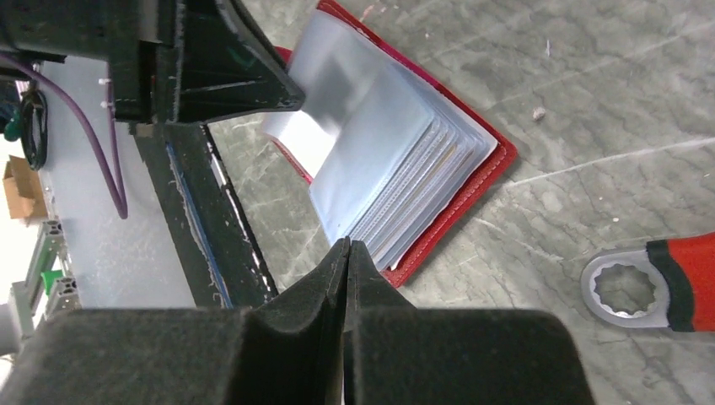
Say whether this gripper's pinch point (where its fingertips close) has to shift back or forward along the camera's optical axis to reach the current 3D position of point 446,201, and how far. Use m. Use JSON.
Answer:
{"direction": "forward", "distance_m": 0.037}

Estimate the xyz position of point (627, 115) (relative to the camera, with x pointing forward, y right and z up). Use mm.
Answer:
(147, 107, 35)

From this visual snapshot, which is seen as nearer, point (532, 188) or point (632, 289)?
point (632, 289)

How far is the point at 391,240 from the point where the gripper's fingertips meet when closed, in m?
0.06

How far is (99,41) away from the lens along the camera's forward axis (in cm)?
14.6

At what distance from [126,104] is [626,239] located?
22.2 cm

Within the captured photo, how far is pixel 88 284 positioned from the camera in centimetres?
59.2

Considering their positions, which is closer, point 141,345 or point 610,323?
point 141,345

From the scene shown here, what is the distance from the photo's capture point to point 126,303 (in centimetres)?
49.1

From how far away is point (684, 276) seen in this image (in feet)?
0.42

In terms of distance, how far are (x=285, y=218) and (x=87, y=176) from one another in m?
0.48

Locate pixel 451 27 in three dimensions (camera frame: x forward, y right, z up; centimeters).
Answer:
(19.1, 4.6, 9.1)

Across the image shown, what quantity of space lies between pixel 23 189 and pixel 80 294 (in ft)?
7.51

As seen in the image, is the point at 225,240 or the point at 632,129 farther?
the point at 225,240

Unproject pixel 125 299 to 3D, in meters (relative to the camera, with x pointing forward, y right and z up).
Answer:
(0.494, -0.325, -0.135)

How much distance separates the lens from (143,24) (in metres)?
0.14

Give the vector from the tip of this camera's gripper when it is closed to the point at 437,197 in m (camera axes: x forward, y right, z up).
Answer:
(0.036, 0.043, 0.020)

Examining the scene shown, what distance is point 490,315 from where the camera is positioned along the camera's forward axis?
3.3cm

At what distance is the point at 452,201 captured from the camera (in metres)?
0.19

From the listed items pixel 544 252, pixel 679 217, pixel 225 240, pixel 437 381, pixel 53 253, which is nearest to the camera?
pixel 437 381

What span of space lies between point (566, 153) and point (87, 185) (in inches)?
26.36

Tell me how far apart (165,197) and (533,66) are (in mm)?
376

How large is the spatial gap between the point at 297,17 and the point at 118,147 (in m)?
0.35

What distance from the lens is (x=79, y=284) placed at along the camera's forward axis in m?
0.63

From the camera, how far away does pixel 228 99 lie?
208 millimetres

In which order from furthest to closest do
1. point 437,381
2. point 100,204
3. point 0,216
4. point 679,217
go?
point 0,216
point 100,204
point 679,217
point 437,381

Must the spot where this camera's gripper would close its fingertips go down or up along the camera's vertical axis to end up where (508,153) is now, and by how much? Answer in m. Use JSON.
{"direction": "up", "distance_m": 0.040}
